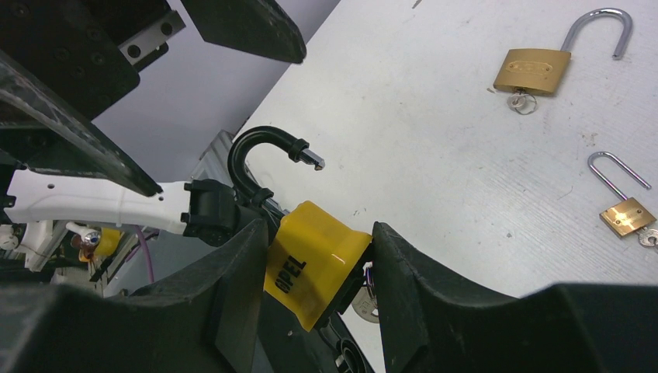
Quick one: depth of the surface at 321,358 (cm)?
44.1
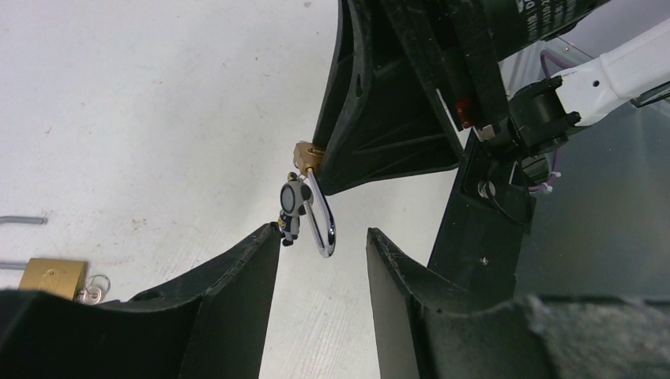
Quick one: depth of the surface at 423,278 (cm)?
8.9
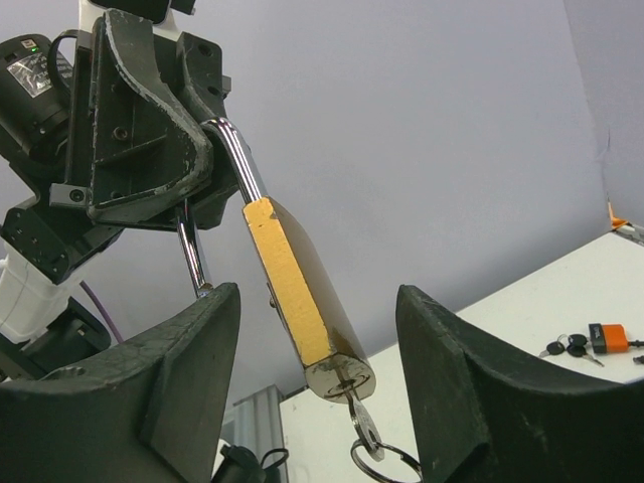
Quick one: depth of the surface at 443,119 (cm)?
72.7
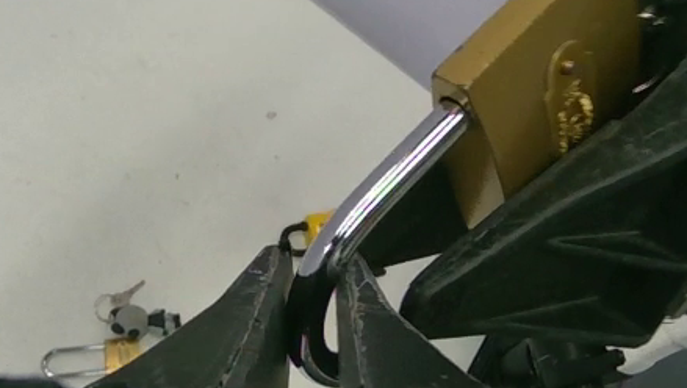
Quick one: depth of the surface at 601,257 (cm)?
15.6
